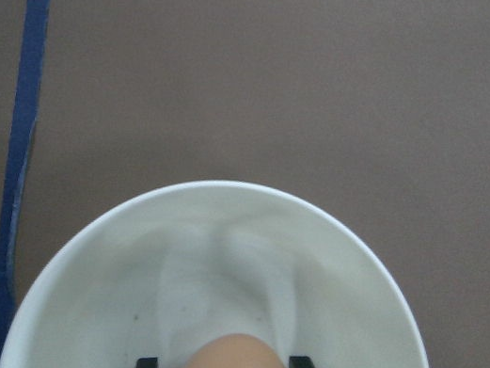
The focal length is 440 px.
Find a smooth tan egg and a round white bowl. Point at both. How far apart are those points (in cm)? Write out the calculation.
Smooth tan egg: at (233, 350), depth ~ 16.1 cm
Round white bowl: at (194, 263), depth ~ 16.8 cm
Gap in the image plane ~ 3.4 cm
Depth gap = 16.8 - 16.1 = 0.7 cm
Distance = sqrt(gap in the image plane**2 + depth gap**2) = sqrt(3.4**2 + 0.7**2) = 3.5 cm
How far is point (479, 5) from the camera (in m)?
0.20
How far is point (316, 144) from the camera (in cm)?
18.3
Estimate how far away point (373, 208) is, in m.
0.18
